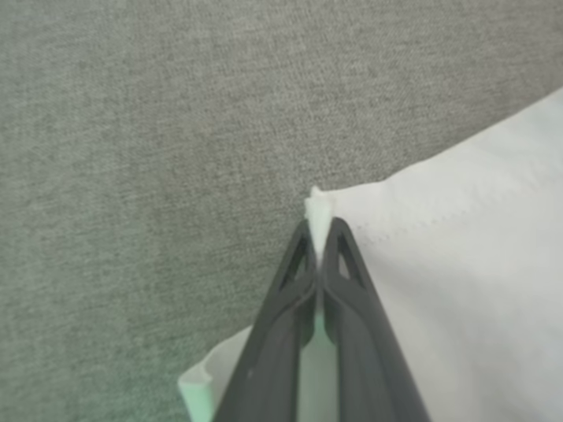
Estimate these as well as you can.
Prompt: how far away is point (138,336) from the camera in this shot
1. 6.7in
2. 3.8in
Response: 2.

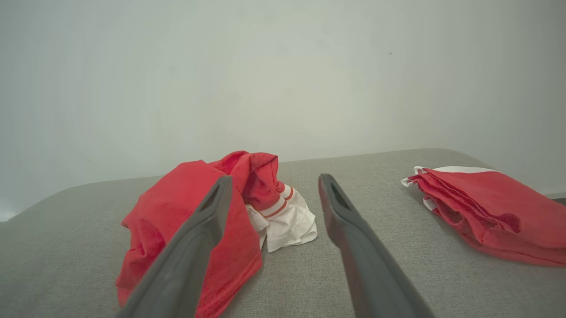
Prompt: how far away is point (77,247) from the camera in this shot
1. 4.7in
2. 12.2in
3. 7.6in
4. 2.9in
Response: 2.

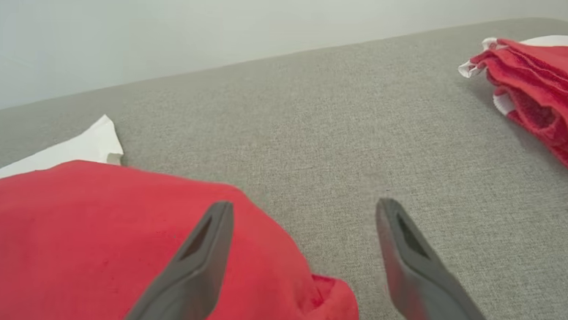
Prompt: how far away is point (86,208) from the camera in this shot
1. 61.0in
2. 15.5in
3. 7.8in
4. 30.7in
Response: 3.

